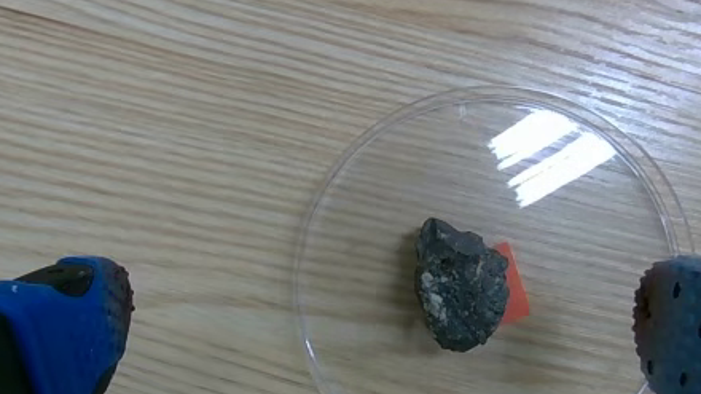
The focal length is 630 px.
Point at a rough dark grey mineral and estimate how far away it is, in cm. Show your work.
Position in the image: (461, 276)
Opposite edges: (462, 232), (462, 351)
Size in pixels = 351 - 232 = 119 px
Actual size: about 2.8 cm
Depth = focal length * actual size / size in pixels = 630 * 2.8 / 119 = 14.8 cm
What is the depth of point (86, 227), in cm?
16.4
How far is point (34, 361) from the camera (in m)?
0.084
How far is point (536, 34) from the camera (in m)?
0.159
